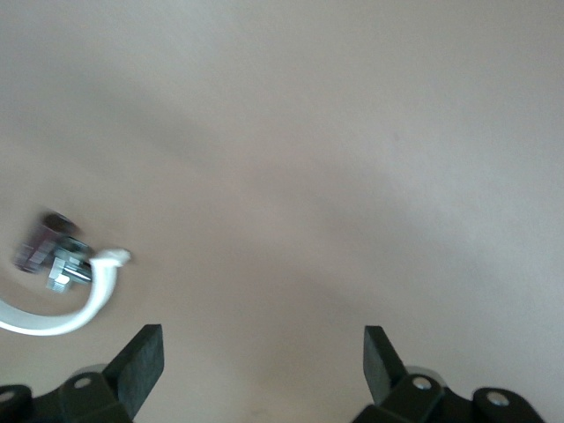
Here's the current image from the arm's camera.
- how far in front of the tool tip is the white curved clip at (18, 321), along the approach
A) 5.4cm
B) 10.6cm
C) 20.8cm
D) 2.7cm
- C) 20.8cm
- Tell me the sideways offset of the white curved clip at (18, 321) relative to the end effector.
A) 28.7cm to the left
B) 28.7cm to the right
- A) 28.7cm to the left
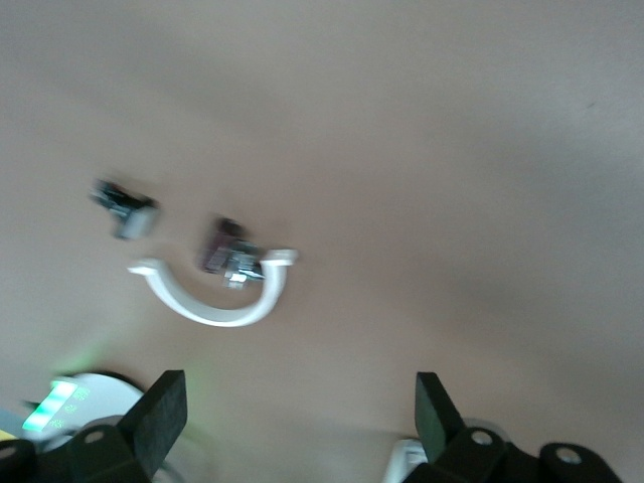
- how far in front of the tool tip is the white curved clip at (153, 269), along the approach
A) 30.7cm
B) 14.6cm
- A) 30.7cm
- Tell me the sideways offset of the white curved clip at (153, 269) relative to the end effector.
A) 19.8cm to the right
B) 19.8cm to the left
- B) 19.8cm to the left
